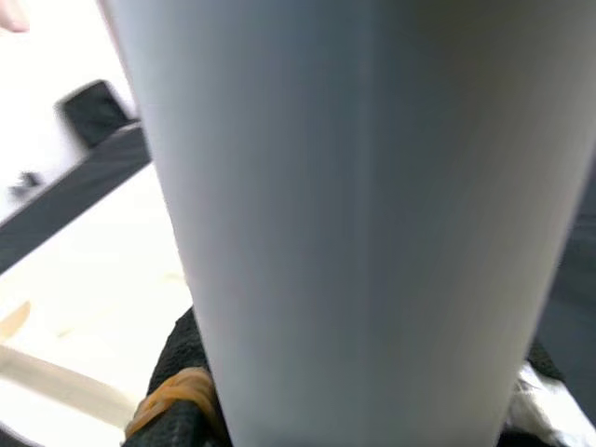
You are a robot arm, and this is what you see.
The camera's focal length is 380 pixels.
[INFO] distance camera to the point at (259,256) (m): 0.048
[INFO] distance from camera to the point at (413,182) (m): 0.044
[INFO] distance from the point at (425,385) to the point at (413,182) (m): 0.033
